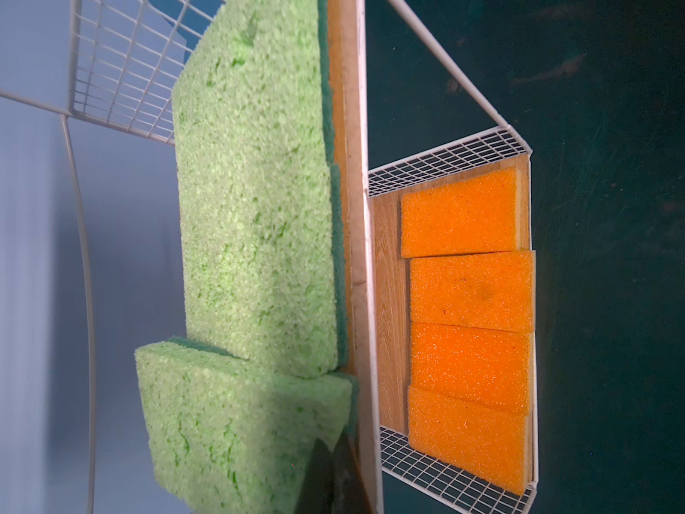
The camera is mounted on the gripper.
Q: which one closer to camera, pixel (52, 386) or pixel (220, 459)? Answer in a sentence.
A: Looking at pixel (52, 386) and pixel (220, 459), what sits nearer the lens is pixel (220, 459).
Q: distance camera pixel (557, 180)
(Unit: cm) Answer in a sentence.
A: Pixel (557, 180) is at a depth of 27.7 cm.
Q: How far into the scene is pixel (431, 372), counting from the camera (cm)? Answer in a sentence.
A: Relative to the camera, pixel (431, 372) sits at a depth of 30.8 cm.
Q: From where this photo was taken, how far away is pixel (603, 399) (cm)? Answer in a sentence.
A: The depth of pixel (603, 399) is 24.3 cm.
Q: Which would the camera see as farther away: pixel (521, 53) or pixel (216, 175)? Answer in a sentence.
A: Checking pixel (521, 53) against pixel (216, 175), the farther from the camera turns out to be pixel (521, 53).
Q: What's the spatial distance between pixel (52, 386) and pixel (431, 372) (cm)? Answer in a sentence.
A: Pixel (431, 372) lies at a distance from pixel (52, 386) of about 38.8 cm.
